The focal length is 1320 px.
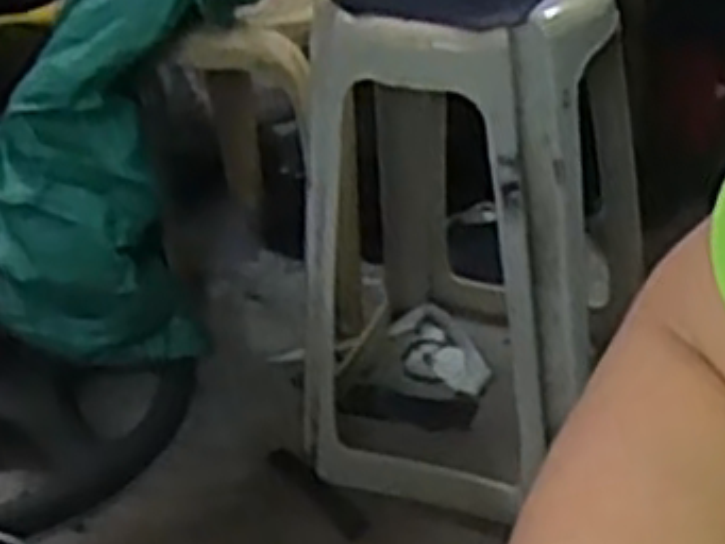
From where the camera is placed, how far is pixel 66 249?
4.910 ft

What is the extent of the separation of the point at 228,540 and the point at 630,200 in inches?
23.36

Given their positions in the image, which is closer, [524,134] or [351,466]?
[524,134]

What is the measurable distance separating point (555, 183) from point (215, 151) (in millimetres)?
779

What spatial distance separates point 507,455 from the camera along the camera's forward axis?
1.448 m

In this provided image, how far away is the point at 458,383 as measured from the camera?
5.170 ft

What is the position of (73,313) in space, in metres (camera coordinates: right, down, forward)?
(-0.335, 0.049, 1.559)

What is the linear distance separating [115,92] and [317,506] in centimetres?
50.3

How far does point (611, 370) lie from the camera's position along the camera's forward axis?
360 mm

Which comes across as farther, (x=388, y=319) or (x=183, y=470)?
(x=388, y=319)

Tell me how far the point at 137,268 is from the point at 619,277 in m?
0.576

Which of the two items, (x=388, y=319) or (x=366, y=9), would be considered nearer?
(x=366, y=9)

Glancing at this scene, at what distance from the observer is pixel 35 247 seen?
1485 millimetres

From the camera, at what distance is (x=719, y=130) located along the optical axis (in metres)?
1.892

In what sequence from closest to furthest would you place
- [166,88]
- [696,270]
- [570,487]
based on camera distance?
[570,487] → [696,270] → [166,88]

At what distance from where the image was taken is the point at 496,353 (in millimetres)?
1642

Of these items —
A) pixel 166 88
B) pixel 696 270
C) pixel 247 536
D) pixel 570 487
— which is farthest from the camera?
pixel 166 88

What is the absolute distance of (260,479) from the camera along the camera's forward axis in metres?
1.484

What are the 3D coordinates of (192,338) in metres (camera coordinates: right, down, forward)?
(-0.212, 0.084, 1.667)

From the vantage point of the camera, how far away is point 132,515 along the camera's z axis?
4.820ft

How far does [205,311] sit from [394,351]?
0.255m

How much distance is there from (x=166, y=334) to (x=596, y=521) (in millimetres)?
1362

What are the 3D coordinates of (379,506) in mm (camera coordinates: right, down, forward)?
(18, 257, 1436)
